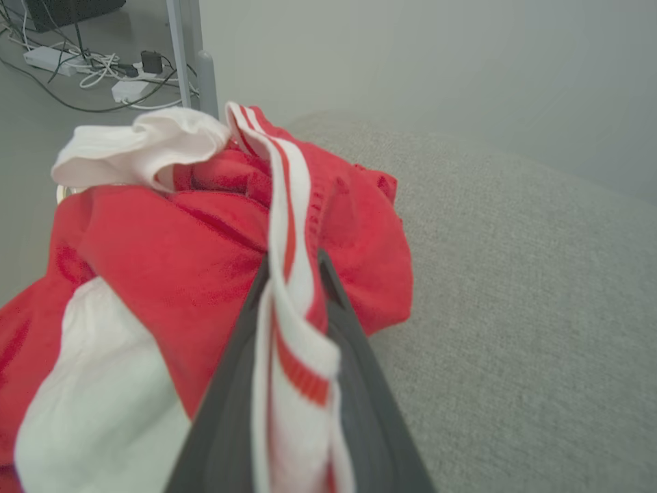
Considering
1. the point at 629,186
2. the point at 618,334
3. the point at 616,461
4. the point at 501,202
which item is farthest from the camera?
the point at 629,186

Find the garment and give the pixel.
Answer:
(169, 254)

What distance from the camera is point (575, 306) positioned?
0.712 feet

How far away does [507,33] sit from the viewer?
46.6cm

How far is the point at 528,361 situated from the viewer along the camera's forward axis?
0.186m

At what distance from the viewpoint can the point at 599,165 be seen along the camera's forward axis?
0.523 m

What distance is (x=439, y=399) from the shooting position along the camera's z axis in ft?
0.548

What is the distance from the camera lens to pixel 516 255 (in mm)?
246

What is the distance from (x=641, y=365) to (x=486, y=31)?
0.472 meters

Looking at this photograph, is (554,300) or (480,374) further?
(554,300)

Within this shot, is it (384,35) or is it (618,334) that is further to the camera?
(384,35)

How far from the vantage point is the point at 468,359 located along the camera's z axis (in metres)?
0.184

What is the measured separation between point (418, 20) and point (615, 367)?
0.513 metres

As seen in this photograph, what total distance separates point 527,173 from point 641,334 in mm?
188

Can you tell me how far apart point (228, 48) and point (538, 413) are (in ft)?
2.511

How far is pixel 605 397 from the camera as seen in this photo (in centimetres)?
17.5

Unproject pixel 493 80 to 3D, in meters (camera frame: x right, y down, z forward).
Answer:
(0.250, -0.252, 0.511)

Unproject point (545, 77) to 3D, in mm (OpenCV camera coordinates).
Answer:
(308, -242, 481)
